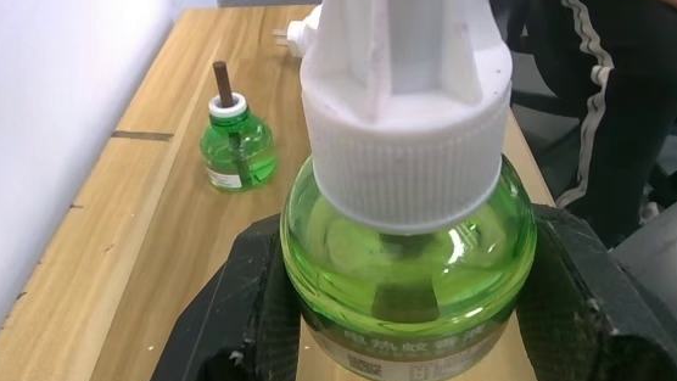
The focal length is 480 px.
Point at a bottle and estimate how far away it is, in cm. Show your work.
Position in the image: (238, 145)
Edges: (214, 64), (249, 187)
Apparent size = sqrt((249 - 214)**2 + (187 - 64)**2) = 128 px
Actual size ~ 7.4 cm
Distance from the camera = focal length * actual size / apparent size = 480 * 7.4 / 128 = 27.8 cm
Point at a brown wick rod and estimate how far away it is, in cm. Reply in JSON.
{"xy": [222, 76], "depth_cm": 26.4}
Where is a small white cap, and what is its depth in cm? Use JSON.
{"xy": [222, 112], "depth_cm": 27.3}
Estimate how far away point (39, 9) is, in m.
0.287
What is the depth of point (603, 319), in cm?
6.2
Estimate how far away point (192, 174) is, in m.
0.304
